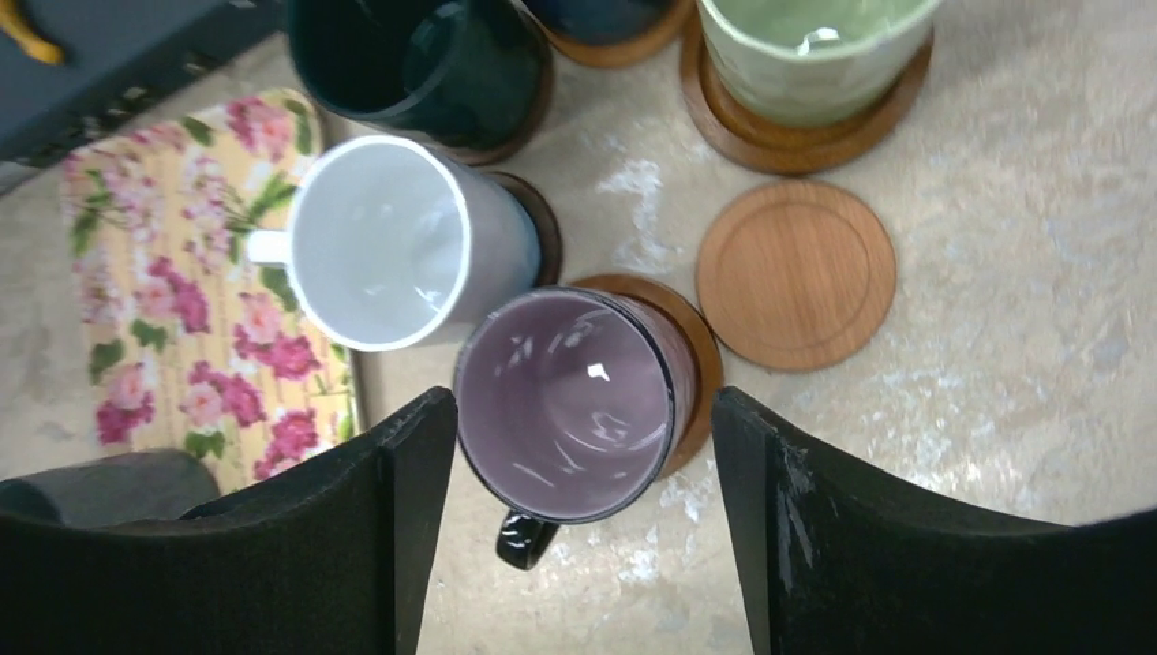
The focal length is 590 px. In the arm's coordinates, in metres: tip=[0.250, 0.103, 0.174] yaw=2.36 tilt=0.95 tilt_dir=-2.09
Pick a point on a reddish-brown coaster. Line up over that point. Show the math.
Reddish-brown coaster: at (699, 345)
Spot straight below the gripper: (682, 372)
Gap right in the picture ≈ 0.004 m
Gap up in the picture ≈ 0.012 m
Picture right, in the arm's axes = (cos(yaw), sin(yaw)) = (cos(2.36), sin(2.36)) = (-0.710, 0.704)
Picture up, in the arm's axes = (-sin(yaw), cos(yaw)) = (-0.704, -0.710)
Move = gap right × picture right + gap up × picture up = 0.004 × (-0.710, 0.704) + 0.012 × (-0.704, -0.710) = (-0.011, -0.006) m
New position = tip + move = (0.250, 0.103) + (-0.011, -0.006) = (0.239, 0.097) m
Length of the move = √((-0.011)² + (-0.006)²) = 0.013 m
Already lined up (within 0.02 m)? 0.013 < 0.02, so yes
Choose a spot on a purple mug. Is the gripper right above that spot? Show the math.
Purple mug: at (560, 355)
Spot straight below the gripper: (682, 372)
Gap right in the picture ≈ -0.065 m
Gap up in the picture ≈ 0.007 m
Picture right, in the arm's axes = (cos(yaw), sin(yaw)) = (cos(2.36), sin(2.36)) = (-0.710, 0.704)
Picture up, in the arm's axes = (-sin(yaw), cos(yaw)) = (-0.704, -0.710)
Move = gap right × picture right + gap up × picture up = -0.065 × (-0.710, 0.704) + 0.007 × (-0.704, -0.710) = (0.041, -0.051) m
New position = tip + move = (0.250, 0.103) + (0.041, -0.051) = (0.291, 0.052) m
Length of the move = √(0.041² + (-0.051)²) = 0.065 m
Lined up (within 0.02 m)? 0.065 ≥ 0.02, so no
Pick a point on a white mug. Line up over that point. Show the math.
White mug: at (382, 246)
Spot straight below the gripper: (682, 372)
Gap right in the picture ≈ -0.148 m
Gap up in the picture ≈ 0.063 m
Picture right, in the arm's axes = (cos(yaw), sin(yaw)) = (cos(2.36), sin(2.36)) = (-0.710, 0.704)
Picture up, in the arm's axes = (-sin(yaw), cos(yaw)) = (-0.704, -0.710)
Move = gap right × picture right + gap up × picture up = -0.148 × (-0.710, 0.704) + 0.063 × (-0.704, -0.710) = (0.061, -0.149) m
New position = tip + move = (0.250, 0.103) + (0.061, -0.149) = (0.311, -0.046) m
Length of the move = √(0.061² + (-0.149)²) = 0.161 m
Already lined up (within 0.02 m)? 0.161 ≥ 0.02, so no
